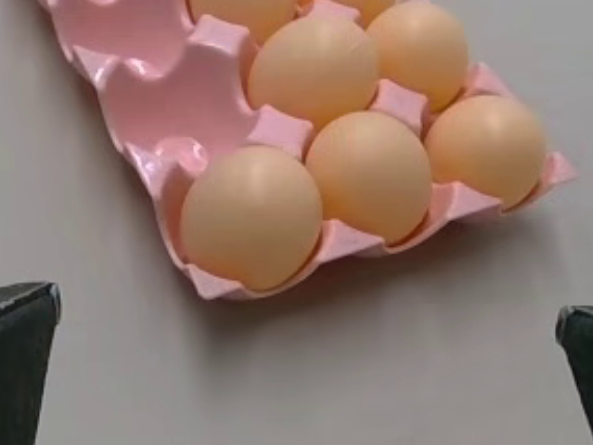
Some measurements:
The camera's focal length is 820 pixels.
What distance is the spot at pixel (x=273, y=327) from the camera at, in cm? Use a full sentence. Looking through the camera, the spot at pixel (x=273, y=327) is about 24.9 cm away.
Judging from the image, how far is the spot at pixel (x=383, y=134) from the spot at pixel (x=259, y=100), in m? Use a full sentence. A string stretched from the spot at pixel (x=383, y=134) to the spot at pixel (x=259, y=100) would measure 0.045 m.
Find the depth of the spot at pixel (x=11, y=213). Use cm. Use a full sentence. The range from the camera to the spot at pixel (x=11, y=213) is 26.4 cm.
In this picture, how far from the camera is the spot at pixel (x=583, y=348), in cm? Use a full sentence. The spot at pixel (x=583, y=348) appears at a camera distance of 9.8 cm.
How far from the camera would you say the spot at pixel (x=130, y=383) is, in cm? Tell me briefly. The depth of the spot at pixel (x=130, y=383) is 22.7 cm.
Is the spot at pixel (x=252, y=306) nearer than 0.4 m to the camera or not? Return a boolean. True
